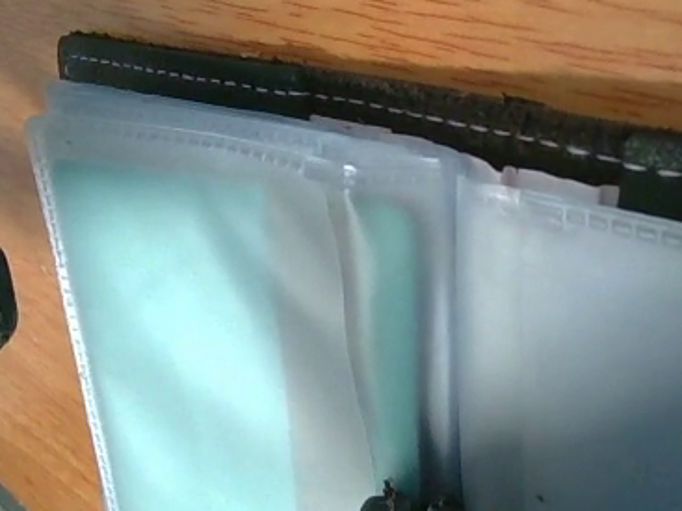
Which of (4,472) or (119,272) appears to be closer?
(119,272)

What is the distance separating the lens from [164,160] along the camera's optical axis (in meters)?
0.095

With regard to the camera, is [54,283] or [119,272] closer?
[119,272]

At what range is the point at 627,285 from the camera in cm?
6.2

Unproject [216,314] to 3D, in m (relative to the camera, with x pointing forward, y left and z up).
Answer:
(0.098, 0.016, -0.008)

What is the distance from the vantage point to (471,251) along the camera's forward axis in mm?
72

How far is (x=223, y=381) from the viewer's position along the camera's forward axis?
10.1 cm

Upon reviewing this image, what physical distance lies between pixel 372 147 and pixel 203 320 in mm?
36

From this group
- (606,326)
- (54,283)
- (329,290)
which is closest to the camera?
(606,326)

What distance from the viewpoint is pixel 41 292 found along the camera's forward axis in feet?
0.550

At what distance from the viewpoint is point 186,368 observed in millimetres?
104

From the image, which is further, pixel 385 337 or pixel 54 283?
pixel 54 283

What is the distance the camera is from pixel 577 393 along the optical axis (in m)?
0.068

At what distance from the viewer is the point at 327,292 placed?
0.277 feet

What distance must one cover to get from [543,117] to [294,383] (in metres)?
0.046

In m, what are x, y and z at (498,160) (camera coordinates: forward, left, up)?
(0.071, -0.016, 0.009)

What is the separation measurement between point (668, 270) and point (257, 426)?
6.0 cm

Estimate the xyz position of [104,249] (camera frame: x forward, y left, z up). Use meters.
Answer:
(0.105, 0.033, 0.001)

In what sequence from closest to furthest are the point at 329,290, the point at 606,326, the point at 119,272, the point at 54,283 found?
the point at 606,326
the point at 329,290
the point at 119,272
the point at 54,283

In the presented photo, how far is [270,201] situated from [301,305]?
0.51 inches

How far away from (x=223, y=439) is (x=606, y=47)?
2.86 inches

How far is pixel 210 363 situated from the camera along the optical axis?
101 mm

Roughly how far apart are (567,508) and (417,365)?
2.2 centimetres
